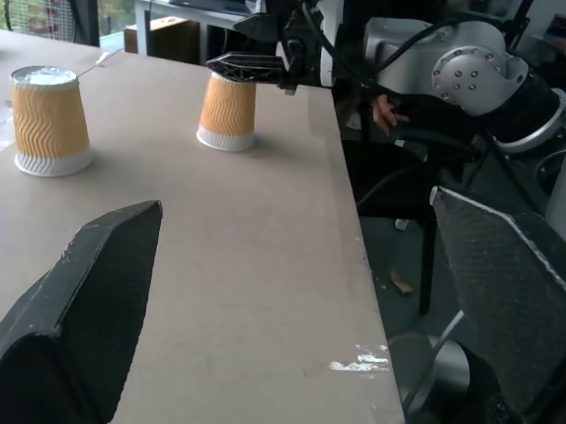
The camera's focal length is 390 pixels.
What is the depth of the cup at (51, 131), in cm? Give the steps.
True size ~ 9.9 cm
Opposite edges: (48, 66), (54, 175)
Apparent size = sqrt((54 - 48)**2 + (175 - 66)**2) = 109 px
Distance from the camera = focal length * true size / apparent size = 390 * 9.9 / 109 = 35.4 cm
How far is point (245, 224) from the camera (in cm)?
34.3
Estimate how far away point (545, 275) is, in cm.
6.1
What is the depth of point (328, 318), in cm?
26.9
